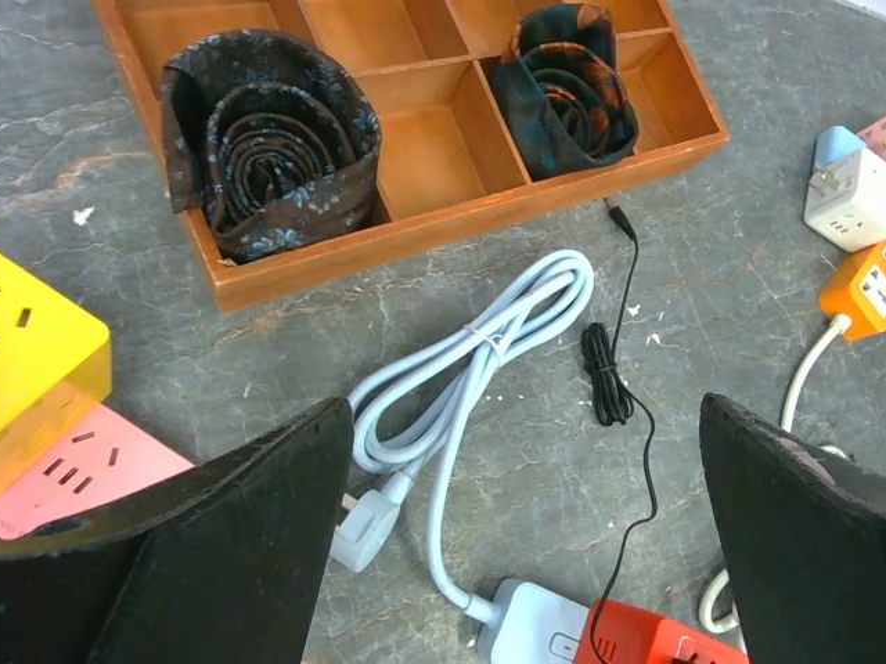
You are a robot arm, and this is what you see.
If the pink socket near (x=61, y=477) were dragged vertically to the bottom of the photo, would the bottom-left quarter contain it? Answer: yes
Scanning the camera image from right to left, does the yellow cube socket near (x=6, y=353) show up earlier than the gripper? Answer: no
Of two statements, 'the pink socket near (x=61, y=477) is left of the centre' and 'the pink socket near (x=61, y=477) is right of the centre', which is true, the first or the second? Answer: the first
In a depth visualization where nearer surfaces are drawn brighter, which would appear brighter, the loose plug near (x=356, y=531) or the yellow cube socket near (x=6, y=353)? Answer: the yellow cube socket
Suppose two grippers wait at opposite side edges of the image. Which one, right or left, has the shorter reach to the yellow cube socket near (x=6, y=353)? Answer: left
